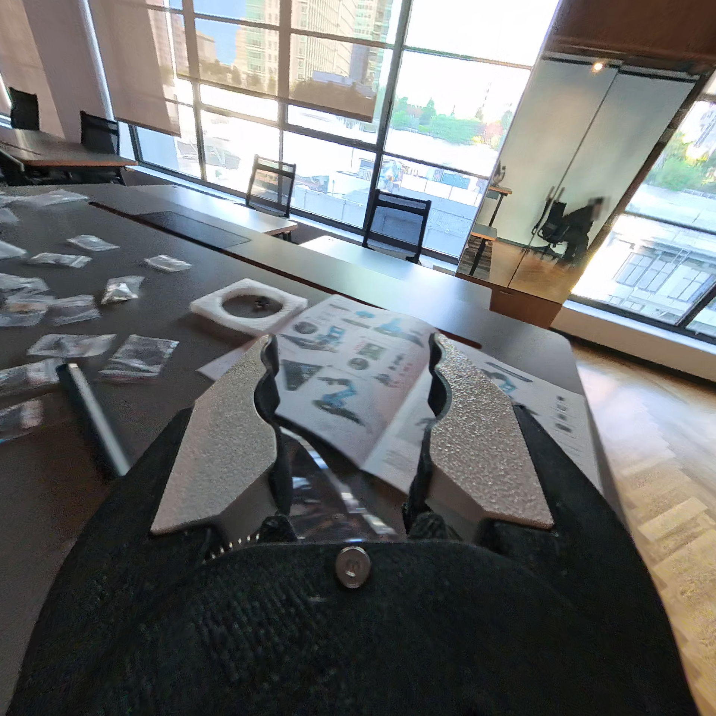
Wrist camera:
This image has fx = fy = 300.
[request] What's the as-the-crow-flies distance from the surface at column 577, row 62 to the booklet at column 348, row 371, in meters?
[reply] 2.89
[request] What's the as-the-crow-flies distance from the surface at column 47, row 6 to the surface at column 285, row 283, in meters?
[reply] 5.93
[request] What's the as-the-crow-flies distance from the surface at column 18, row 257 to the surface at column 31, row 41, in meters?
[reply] 6.13
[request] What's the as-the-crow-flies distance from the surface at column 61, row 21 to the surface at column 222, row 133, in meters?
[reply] 2.05
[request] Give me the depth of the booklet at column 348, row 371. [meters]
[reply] 0.36
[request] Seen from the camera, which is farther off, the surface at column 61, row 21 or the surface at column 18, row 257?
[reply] surface at column 61, row 21
